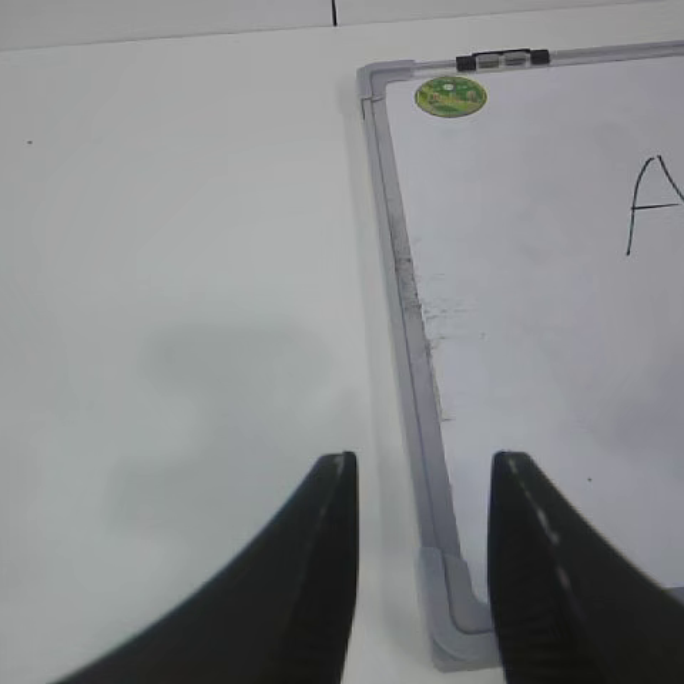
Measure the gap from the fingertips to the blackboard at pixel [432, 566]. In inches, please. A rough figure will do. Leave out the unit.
8
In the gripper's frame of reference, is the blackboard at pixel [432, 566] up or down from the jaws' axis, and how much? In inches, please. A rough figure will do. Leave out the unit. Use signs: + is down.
6
